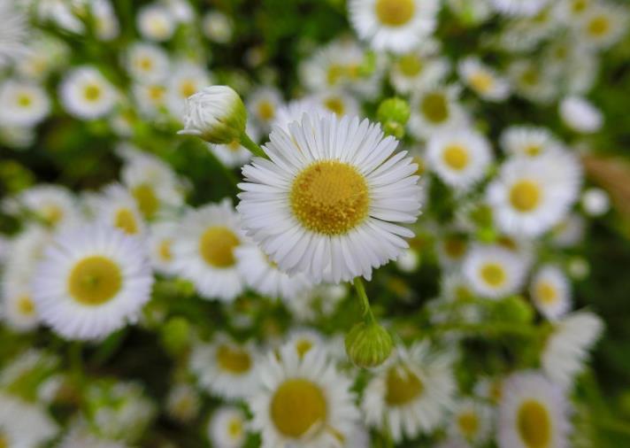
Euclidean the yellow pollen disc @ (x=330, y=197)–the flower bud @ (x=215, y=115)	1.3 cm
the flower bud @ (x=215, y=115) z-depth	6.0 cm
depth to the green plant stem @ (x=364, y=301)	6.1 cm
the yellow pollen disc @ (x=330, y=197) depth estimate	6.3 cm
